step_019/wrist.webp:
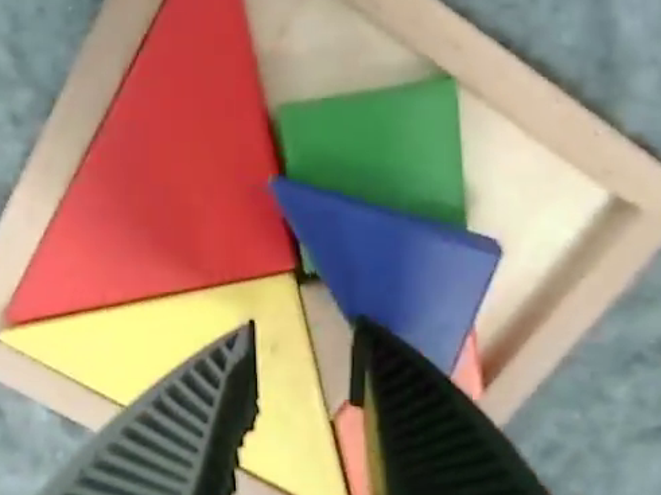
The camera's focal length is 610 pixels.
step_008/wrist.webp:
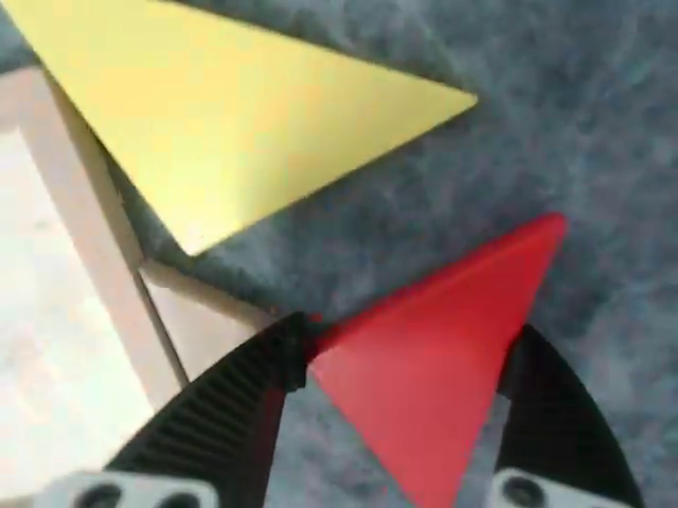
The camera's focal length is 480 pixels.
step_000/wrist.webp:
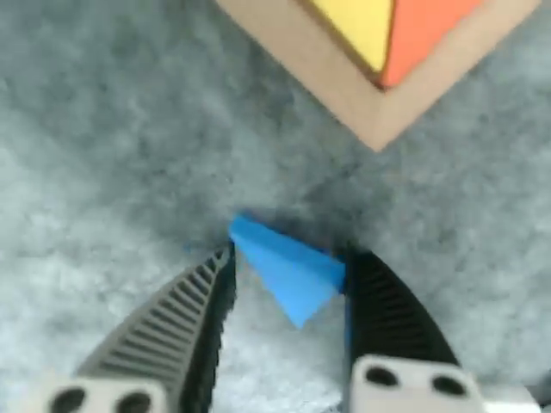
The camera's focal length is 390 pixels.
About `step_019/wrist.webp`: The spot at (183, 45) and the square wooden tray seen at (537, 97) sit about 6.9 centimetres from each other.
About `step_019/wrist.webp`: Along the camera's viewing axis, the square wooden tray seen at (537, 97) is 12.1 centimetres out.
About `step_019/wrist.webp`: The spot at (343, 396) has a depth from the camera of 14.0 centimetres.
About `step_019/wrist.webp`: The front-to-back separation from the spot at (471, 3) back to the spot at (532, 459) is 3.2 centimetres.
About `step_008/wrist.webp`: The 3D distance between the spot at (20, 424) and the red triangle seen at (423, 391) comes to 11.0 centimetres.
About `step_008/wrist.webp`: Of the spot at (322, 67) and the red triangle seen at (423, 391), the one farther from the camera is the red triangle seen at (423, 391).
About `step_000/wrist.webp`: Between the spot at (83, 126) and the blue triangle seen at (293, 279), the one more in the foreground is the spot at (83, 126).
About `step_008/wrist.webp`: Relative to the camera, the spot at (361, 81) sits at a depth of 8.8 centimetres.
